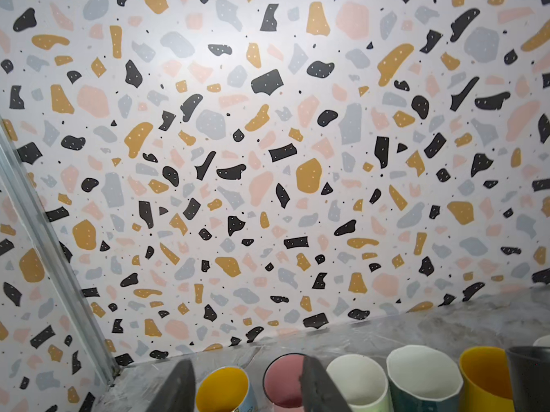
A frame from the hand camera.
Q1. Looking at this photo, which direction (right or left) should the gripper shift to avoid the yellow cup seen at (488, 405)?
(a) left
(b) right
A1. a

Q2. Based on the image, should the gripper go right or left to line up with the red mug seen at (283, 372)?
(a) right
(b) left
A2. a

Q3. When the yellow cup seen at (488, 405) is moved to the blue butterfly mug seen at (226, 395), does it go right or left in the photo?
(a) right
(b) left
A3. b

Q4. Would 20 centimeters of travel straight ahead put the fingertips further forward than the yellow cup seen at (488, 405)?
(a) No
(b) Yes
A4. b

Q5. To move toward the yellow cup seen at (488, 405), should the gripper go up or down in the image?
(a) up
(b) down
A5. b

